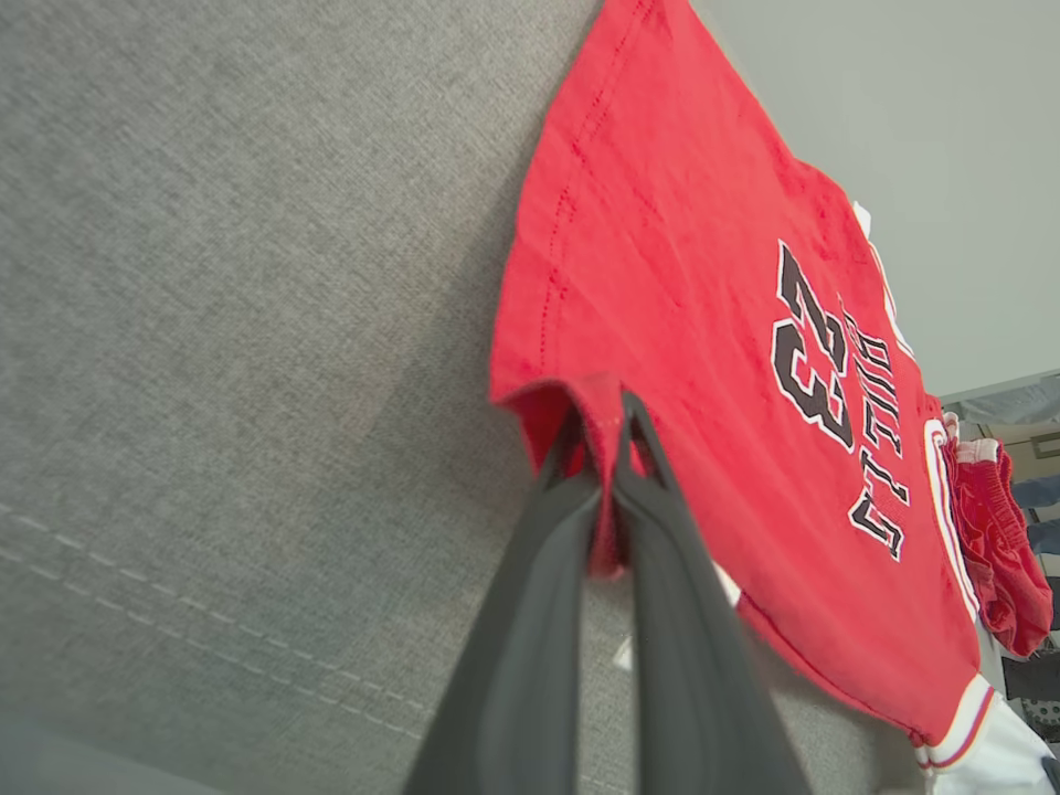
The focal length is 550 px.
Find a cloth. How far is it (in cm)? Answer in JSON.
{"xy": [1002, 564], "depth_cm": 41.2}
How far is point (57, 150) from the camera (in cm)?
9.1
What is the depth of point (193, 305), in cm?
10.4
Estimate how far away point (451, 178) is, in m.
0.141
